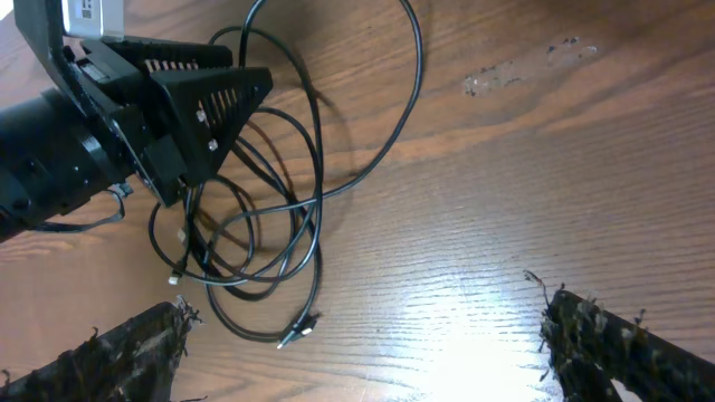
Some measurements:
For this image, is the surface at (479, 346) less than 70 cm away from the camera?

yes

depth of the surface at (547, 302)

24.5 cm

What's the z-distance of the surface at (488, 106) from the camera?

25.0 cm

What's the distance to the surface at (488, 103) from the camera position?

24.9 cm

